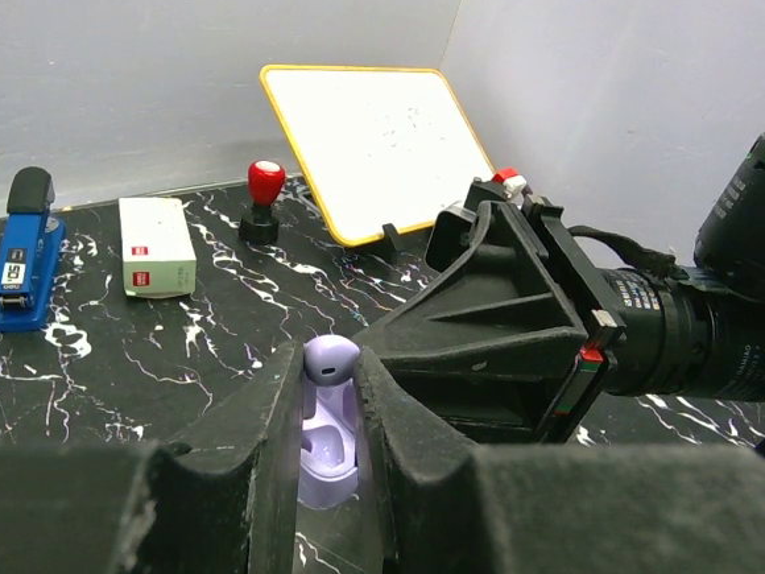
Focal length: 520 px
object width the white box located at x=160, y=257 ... 2 inches
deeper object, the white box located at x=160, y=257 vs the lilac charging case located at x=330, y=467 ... the white box
